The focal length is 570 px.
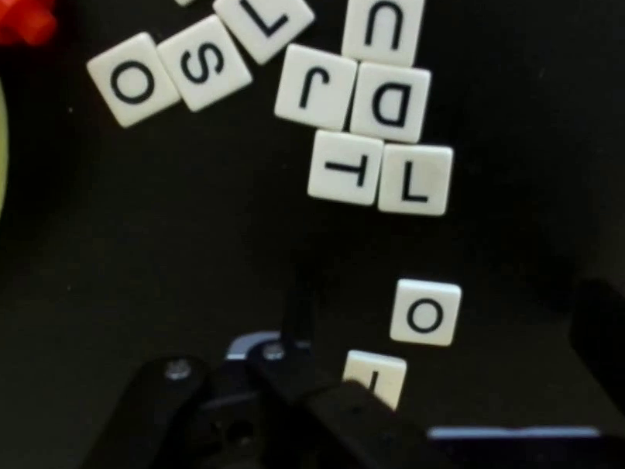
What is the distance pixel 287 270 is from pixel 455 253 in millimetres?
50

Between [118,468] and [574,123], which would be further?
[574,123]

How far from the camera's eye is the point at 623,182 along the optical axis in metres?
0.15

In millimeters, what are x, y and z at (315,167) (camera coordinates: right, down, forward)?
(1, -19, 158)

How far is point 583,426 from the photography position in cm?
18.1

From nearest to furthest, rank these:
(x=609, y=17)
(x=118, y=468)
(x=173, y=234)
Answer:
(x=118, y=468) < (x=609, y=17) < (x=173, y=234)

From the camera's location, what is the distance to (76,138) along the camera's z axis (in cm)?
16.1

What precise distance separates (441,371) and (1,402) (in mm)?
142

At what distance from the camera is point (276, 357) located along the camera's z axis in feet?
0.38

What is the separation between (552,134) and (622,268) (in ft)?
0.15

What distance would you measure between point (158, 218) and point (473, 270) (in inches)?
3.68

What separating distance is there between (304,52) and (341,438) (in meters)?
0.10

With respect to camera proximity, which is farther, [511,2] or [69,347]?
[69,347]

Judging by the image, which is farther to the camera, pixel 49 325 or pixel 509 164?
pixel 49 325

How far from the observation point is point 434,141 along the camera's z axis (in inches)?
6.12

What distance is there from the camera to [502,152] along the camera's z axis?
0.508ft

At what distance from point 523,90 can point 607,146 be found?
29 millimetres

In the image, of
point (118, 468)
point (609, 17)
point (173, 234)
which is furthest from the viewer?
point (173, 234)

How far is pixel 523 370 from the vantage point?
0.17m

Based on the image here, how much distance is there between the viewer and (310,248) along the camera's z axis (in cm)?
16.7

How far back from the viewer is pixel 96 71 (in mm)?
154

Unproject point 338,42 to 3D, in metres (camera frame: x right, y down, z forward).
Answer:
(0.007, -0.050, 0.149)

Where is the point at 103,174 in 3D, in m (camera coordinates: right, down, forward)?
(-0.059, -0.017, 0.164)
